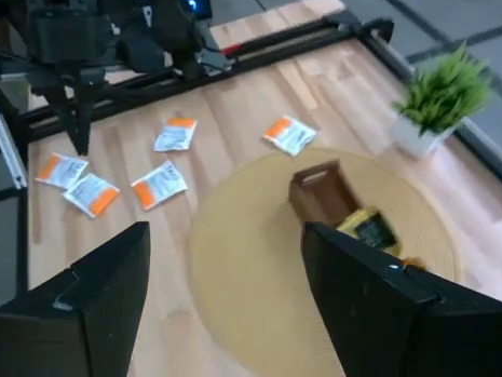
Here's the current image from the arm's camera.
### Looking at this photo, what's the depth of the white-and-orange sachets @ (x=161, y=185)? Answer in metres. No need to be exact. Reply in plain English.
It's about 0.60 m away.

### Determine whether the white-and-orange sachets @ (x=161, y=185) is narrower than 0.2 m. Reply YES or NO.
YES

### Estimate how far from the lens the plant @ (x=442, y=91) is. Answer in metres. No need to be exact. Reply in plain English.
I'd say 0.46 m.

